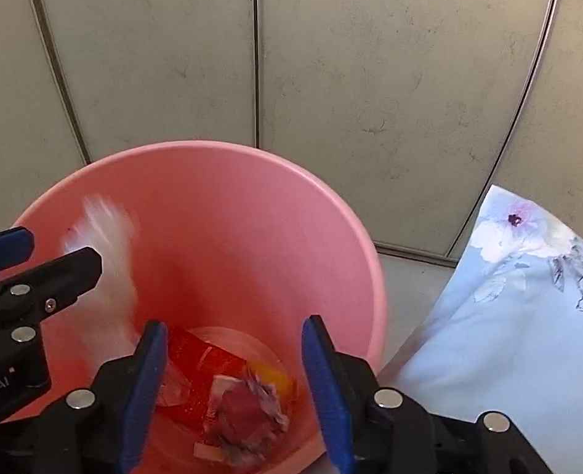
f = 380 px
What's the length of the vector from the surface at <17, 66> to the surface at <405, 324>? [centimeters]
About 82.5 centimeters
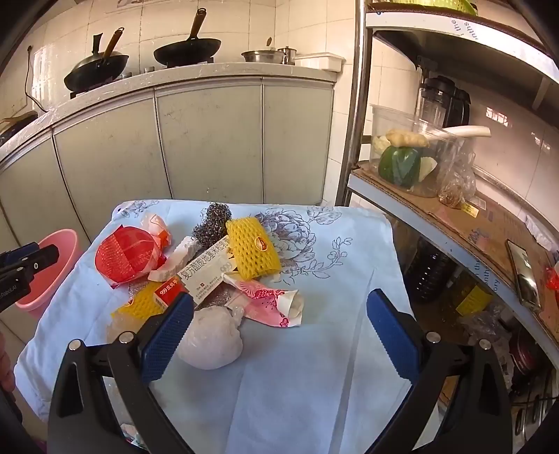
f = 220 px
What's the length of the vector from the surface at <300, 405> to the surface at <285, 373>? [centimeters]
About 3.5 centimeters
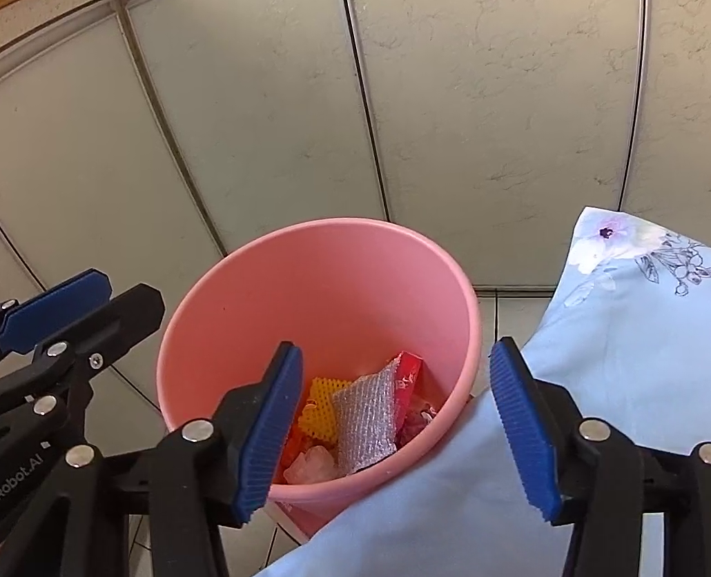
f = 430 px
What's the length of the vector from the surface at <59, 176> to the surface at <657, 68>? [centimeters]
About 84.9 centimeters
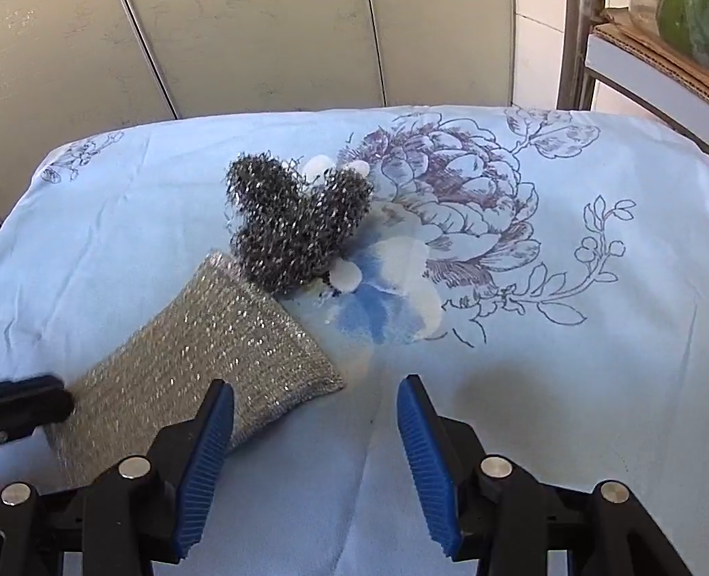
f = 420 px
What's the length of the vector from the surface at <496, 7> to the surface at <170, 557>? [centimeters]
About 102.2 centimeters
